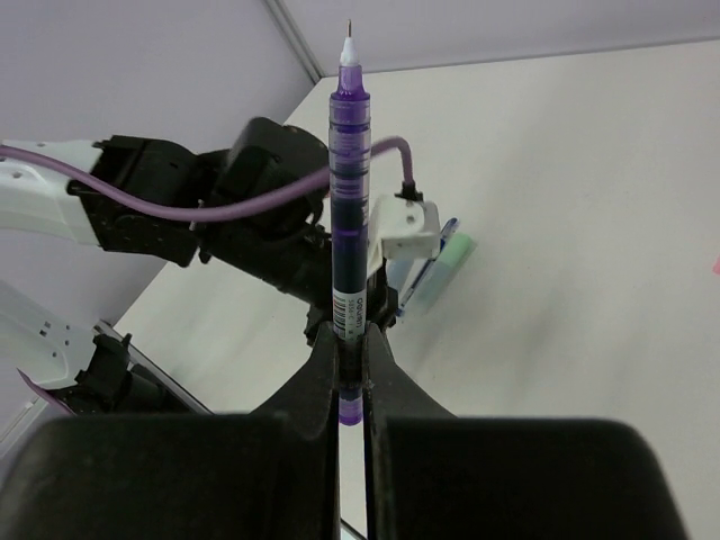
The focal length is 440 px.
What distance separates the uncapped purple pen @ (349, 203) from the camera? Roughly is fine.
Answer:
10 cm
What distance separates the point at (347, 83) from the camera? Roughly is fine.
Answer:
9 cm
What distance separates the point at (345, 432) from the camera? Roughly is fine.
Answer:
9 cm
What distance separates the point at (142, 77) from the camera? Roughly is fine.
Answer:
79 cm
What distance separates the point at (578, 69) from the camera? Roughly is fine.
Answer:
63 cm
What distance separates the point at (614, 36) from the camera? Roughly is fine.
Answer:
63 cm
